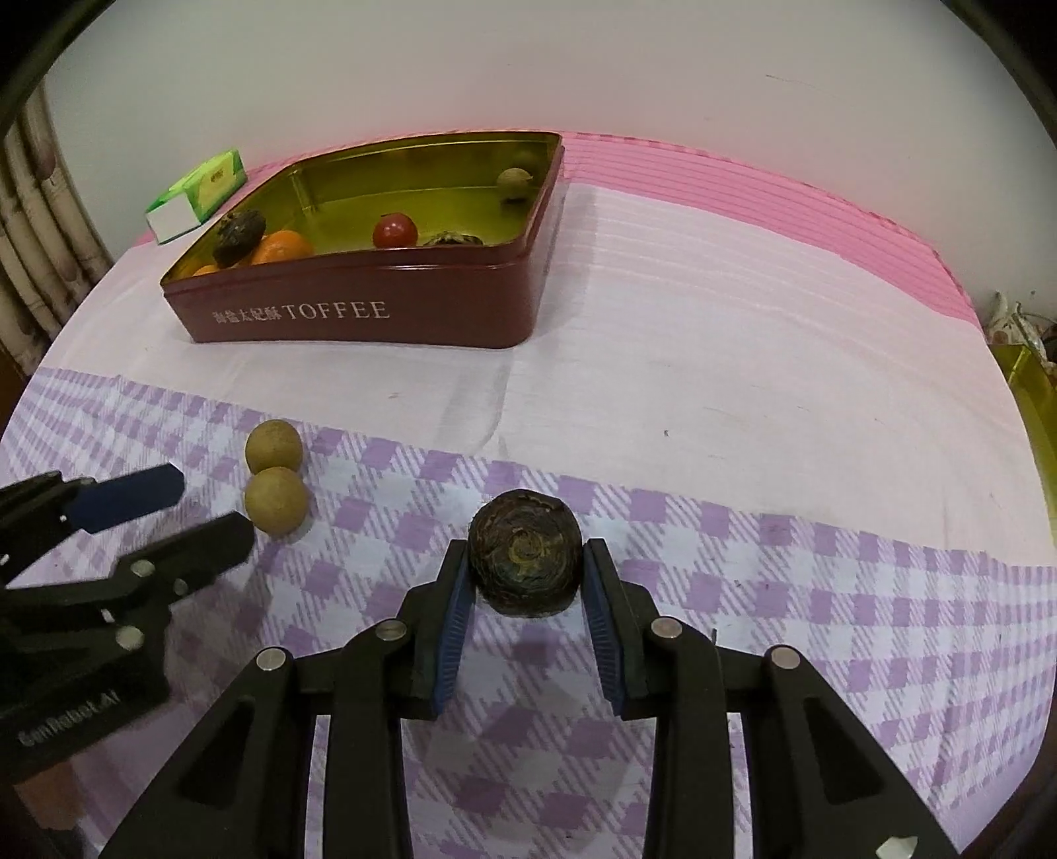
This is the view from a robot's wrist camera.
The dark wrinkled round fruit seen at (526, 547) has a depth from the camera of 11 centimetres.
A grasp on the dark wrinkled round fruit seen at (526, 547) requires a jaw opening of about 3 centimetres.
